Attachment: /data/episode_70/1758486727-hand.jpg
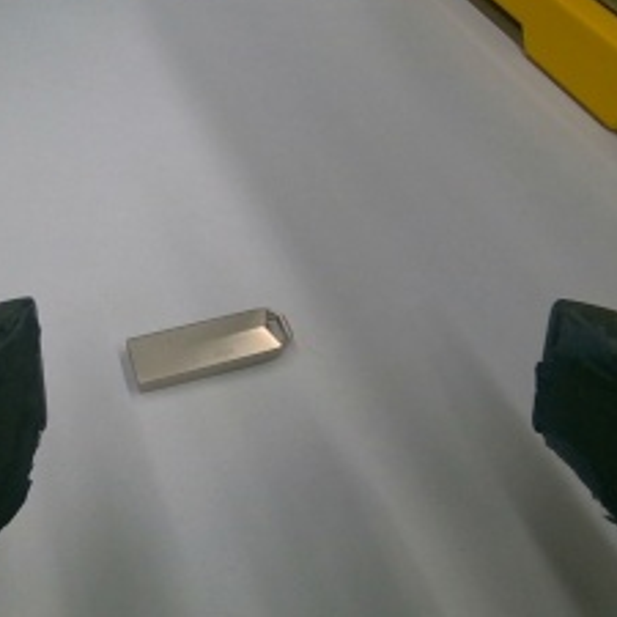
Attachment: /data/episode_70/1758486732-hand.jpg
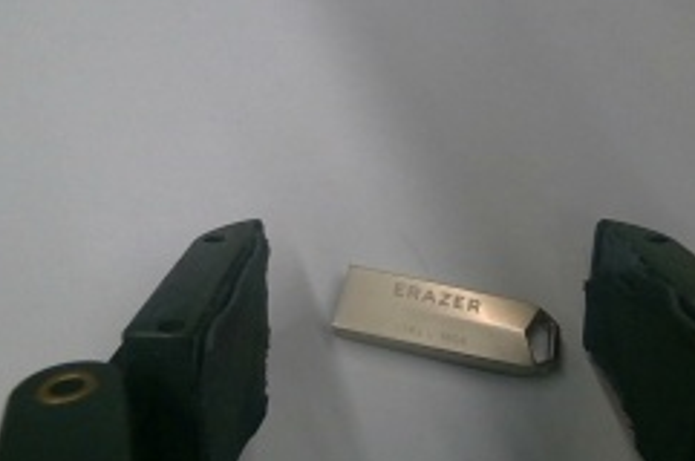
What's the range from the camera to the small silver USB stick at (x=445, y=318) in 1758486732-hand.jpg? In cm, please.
Maybe 11.0 cm.
